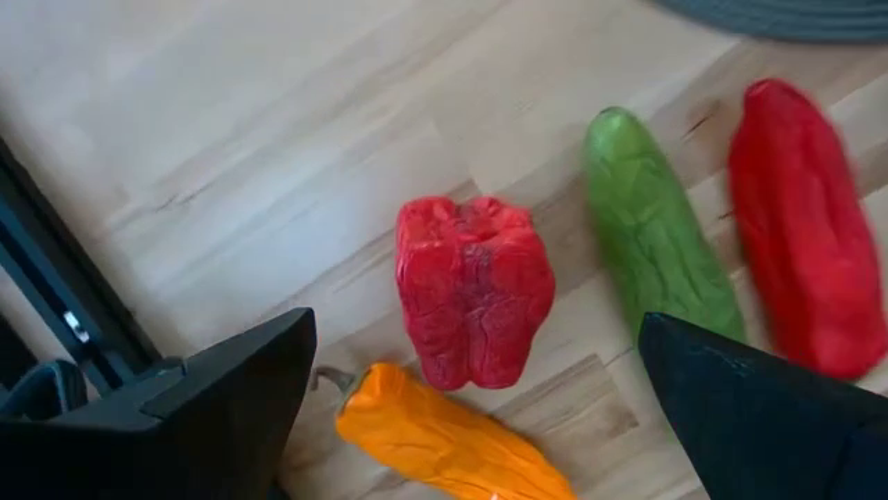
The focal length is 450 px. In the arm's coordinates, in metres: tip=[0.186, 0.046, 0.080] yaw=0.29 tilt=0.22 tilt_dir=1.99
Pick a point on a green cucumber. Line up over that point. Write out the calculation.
Green cucumber: pixel (652, 229)
Going straight down, the gripper lands at: (481, 293)
Offset right in the image ≈ 0.065 m
Offset up in the image ≈ 0.020 m
Image right, in the arm's axes = (cos(yaw), sin(yaw)) = (cos(0.29), sin(0.29)) = (0.958, 0.286)
Image up, in the arm's axes = (-sin(yaw), cos(yaw)) = (-0.286, 0.958)
Move = offset right · image right + offset up · image up = 0.065 · (0.958, 0.286) + 0.020 · (-0.286, 0.958) = (0.057, 0.038) m
New position = tip + move = (0.186, 0.046) + (0.057, 0.038) = (0.243, 0.084) m
Length of the move = √(0.057² + 0.038²) = 0.069 m
Lined up before moving (within 0.02 m)? 0.069 ≥ 0.02, so no
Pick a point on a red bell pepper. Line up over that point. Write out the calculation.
Red bell pepper: pixel (472, 290)
Going straight down, the gripper lands at: (481, 293)
Offset right in the image ≈ -0.003 m
Offset up in the image ≈ 0.001 m
Image right, in the arm's axes = (cos(yaw), sin(yaw)) = (cos(0.29), sin(0.29)) = (0.958, 0.286)
Image up, in the arm's axes = (-sin(yaw), cos(yaw)) = (-0.286, 0.958)
Move = offset right · image right + offset up · image up = -0.003 · (0.958, 0.286) + 0.001 · (-0.286, 0.958) = (-0.003, 0.000) m
New position = tip + move = (0.186, 0.046) + (-0.003, 0.000) = (0.183, 0.046) m
Length of the move = √((-0.003)² + 0.000²) = 0.003 m
Lined up before moving (within 0.02 m)? 0.003 < 0.02, so yes
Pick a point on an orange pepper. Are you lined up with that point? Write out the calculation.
Orange pepper: pixel (433, 445)
Going straight down, the gripper lands at: (481, 293)
Offset right in the image ≈ -0.018 m
Offset up in the image ≈ -0.072 m
Image right, in the arm's axes = (cos(yaw), sin(yaw)) = (cos(0.29), sin(0.29)) = (0.958, 0.286)
Image up, in the arm's axes = (-sin(yaw), cos(yaw)) = (-0.286, 0.958)
Move = offset right · image right + offset up · image up = -0.018 · (0.958, 0.286) + (-0.072) · (-0.286, 0.958) = (0.003, -0.074) m
New position = tip + move = (0.186, 0.046) + (0.003, -0.074) = (0.189, -0.028) m
Length of the move = √(0.003² + (-0.074)²) = 0.074 m
Lined up (within 0.02 m)? 0.074 ≥ 0.02, so no
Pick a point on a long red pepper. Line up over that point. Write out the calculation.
Long red pepper: pixel (805, 229)
Going straight down, the gripper lands at: (481, 293)
Offset right in the image ≈ 0.127 m
Offset up in the image ≈ 0.020 m
Image right, in the arm's axes = (cos(yaw), sin(yaw)) = (cos(0.29), sin(0.29)) = (0.958, 0.286)
Image up, in the arm's axes = (-sin(yaw), cos(yaw)) = (-0.286, 0.958)
Move = offset right · image right + offset up · image up = 0.127 · (0.958, 0.286) + 0.020 · (-0.286, 0.958) = (0.116, 0.055) m
New position = tip + move = (0.186, 0.046) + (0.116, 0.055) = (0.302, 0.101) m
Length of the move = √(0.116² + 0.055²) = 0.128 m
Lined up before moving (within 0.02 m)? 0.128 ≥ 0.02, so no
